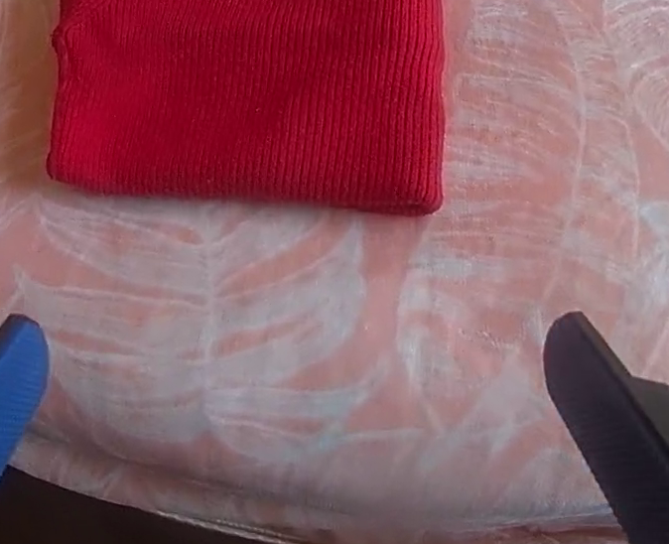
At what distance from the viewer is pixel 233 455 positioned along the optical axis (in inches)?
10.76

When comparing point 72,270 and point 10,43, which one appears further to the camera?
point 10,43

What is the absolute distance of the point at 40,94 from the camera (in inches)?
13.86

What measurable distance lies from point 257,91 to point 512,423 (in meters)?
0.206

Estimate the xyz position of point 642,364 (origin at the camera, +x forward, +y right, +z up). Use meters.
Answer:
(0.260, 0.144, -0.049)

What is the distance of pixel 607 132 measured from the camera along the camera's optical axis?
0.314 meters

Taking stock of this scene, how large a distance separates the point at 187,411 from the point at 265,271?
0.078m

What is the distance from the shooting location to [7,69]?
1.192 ft

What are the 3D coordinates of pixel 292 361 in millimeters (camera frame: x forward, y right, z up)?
(274, -19, -41)

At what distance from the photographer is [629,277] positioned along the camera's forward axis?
27.9 cm

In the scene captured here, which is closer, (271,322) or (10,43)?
(271,322)

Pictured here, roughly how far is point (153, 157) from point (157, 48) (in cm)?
6.7

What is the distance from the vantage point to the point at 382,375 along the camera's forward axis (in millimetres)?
270

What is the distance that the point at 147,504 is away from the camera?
0.347 meters

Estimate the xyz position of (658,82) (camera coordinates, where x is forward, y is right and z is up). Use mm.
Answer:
(325, 202, 107)

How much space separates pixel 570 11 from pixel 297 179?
22.0 centimetres

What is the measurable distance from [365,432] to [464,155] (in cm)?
15.2

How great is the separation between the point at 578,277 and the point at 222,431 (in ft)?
0.598

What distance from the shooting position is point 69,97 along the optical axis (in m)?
0.299

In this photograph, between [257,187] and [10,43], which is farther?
[10,43]

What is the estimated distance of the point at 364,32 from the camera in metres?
0.302
